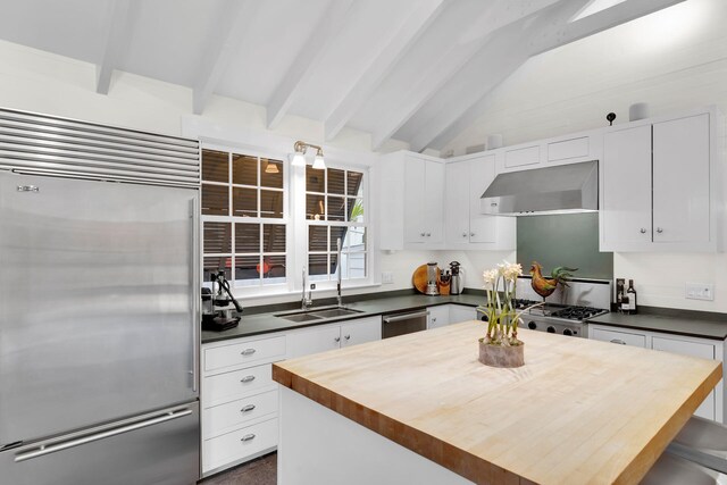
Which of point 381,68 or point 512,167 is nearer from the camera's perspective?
point 381,68

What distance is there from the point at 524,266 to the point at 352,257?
69.9 inches

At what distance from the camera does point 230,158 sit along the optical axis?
3508 millimetres

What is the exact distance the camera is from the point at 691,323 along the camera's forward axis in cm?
311

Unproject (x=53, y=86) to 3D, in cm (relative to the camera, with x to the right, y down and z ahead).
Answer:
(-195, -98, 264)

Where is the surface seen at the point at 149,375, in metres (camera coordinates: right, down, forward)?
(-1.21, 0.75, 2.38)

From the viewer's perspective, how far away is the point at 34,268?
2047mm

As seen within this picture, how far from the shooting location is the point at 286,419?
1757mm

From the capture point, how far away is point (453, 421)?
124 cm

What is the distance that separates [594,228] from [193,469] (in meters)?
3.69

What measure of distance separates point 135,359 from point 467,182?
3.42 m

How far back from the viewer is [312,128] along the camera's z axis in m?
3.95

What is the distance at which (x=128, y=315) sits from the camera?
2.30 meters

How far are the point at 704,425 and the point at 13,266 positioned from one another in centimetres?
311

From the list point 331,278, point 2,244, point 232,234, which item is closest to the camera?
point 2,244

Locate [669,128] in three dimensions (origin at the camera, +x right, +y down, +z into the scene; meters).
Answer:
(2.26, -0.84, 3.09)

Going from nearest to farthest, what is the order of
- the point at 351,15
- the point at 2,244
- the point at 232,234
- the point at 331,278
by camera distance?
the point at 2,244 → the point at 351,15 → the point at 232,234 → the point at 331,278

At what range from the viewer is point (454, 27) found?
341 centimetres

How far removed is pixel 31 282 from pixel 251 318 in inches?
60.3

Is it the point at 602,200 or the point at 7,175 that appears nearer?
the point at 7,175

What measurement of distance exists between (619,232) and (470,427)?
2.82 meters

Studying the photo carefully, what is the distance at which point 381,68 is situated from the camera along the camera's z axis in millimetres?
3377
